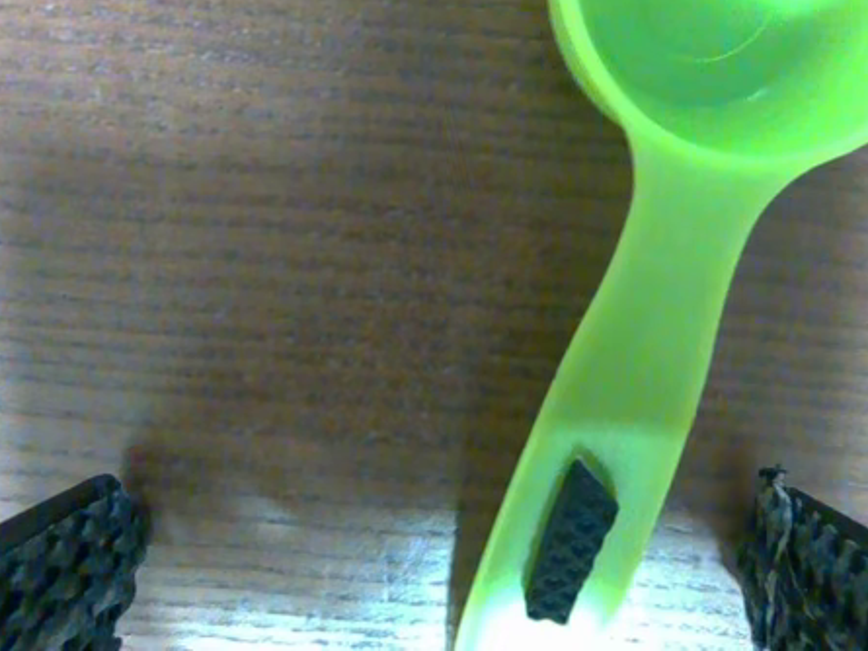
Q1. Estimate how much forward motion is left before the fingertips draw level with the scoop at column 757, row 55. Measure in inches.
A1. Something like 0.8 inches.

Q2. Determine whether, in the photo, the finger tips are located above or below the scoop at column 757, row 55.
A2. The finger tips appear below the scoop at column 757, row 55 in the photo.

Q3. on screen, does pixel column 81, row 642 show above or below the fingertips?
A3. Pixel column 81, row 642 appears below the fingertips in the photo.

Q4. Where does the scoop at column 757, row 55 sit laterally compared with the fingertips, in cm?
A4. Best guess: 4.2 centimetres to the right.

